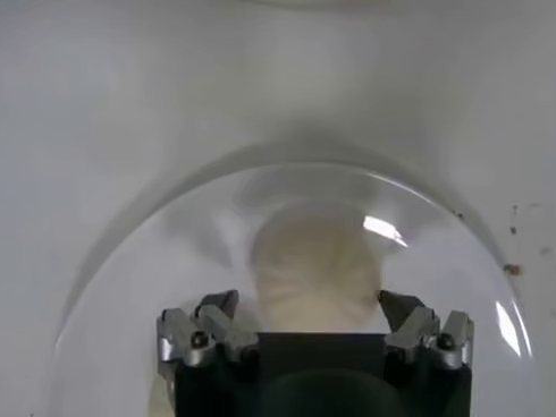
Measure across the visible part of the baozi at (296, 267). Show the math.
Real size ≈ 8.8 cm
Edge pixels: (251, 267), (380, 267)
Size in pixels = 380 - 251 = 129 px
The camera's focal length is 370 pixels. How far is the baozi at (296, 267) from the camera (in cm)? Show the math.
Depth = focal length · real size / size in pixels = 370 · 8.8 / 129 = 25.2 cm
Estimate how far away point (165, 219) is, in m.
0.227
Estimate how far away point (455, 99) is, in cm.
27.1
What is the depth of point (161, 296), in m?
0.234
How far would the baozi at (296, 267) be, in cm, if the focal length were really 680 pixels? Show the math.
Depth = focal length · real size / size in pixels = 680 · 8.8 / 129 = 46.4 cm
